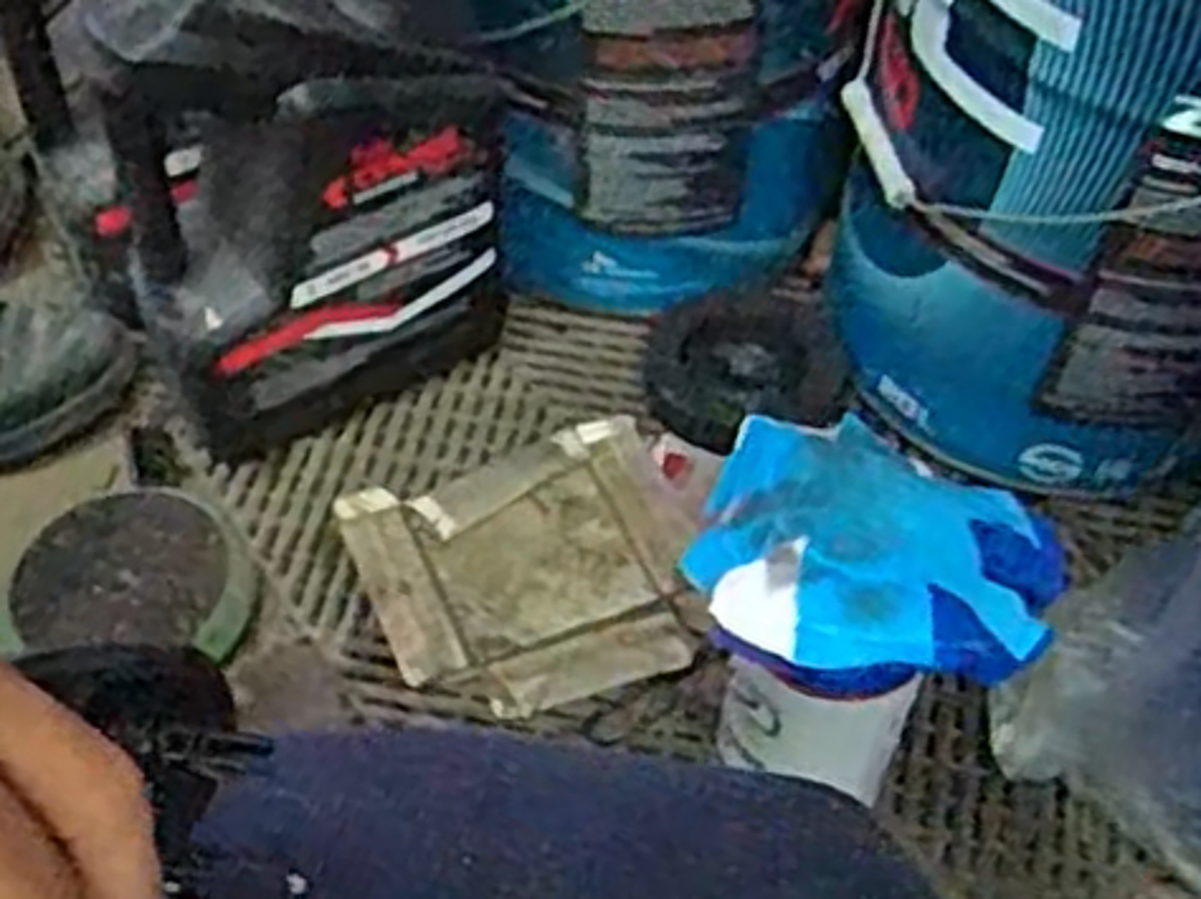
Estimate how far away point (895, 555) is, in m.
0.608
